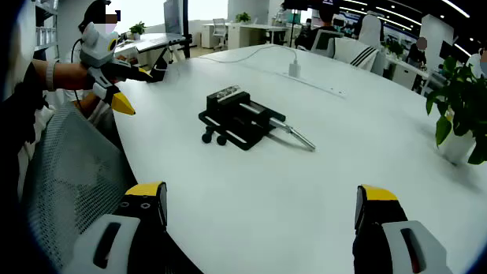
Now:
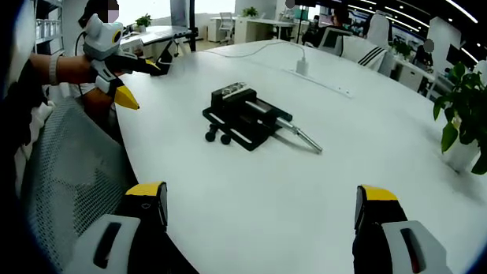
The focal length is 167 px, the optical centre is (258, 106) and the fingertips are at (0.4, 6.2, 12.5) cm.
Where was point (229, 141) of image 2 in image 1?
[225, 142]
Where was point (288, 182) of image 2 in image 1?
[284, 179]
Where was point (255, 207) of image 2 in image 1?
[252, 204]
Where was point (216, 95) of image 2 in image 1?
[211, 99]
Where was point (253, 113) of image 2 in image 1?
[247, 114]
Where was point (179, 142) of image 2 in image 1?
[176, 144]
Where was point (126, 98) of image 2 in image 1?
[122, 104]
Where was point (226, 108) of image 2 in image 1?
[221, 111]
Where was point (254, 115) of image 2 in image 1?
[248, 116]
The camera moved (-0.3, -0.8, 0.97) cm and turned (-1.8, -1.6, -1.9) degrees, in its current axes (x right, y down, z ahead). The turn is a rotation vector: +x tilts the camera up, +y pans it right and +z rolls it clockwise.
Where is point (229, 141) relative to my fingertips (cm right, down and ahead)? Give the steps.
Match in image 1: (225, 142)
Lens distortion: small
Corrected for the turn = (225, 142) rotated by (1.8, 1.6, 1.9) degrees = (229, 135)
Disparity in y = 135 - 141 = -6 px, too small to triangulate
Estimated depth ≈ 28.5 cm
Right of the camera ≈ -5.0 cm
Down from the camera ≈ 6.2 cm
From the fingertips = (right, down, depth) - fingertips = (-5.0, 6.2, 28.5) - (0.4, 6.2, 12.5) = (-5.4, 0.0, 16.0) cm
If I closed now, would that point be between the fingertips? no
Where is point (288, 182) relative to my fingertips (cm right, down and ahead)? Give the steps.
Match in image 1: (284, 179)
Lens distortion: small
Corrected for the turn = (284, 179) rotated by (1.8, 1.6, 1.9) degrees = (286, 174)
Disparity in y = 174 - 182 = -8 px, too small to triangulate
Estimated depth ≈ 22.7 cm
Right of the camera ≈ 4.6 cm
Down from the camera ≈ 11.3 cm
From the fingertips = (right, down, depth) - fingertips = (4.6, 11.3, 22.7) - (0.4, 6.2, 12.5) = (4.2, 5.1, 10.2) cm
If I closed now, would that point be between the fingertips? no
